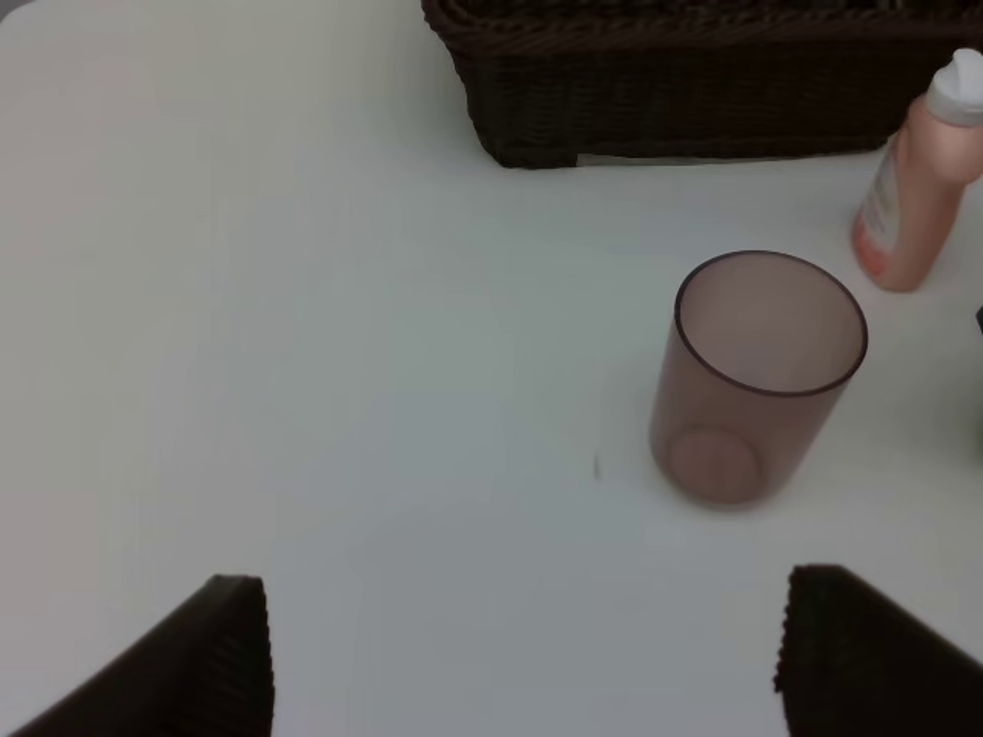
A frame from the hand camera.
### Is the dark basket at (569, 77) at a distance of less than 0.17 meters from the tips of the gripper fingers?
Nope.

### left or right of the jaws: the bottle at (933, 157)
right

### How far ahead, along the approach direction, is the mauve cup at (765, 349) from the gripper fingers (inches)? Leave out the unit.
9.8

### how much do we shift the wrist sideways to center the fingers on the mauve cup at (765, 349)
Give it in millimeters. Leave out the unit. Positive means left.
-105

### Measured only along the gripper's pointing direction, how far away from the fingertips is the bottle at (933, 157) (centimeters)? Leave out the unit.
32.0

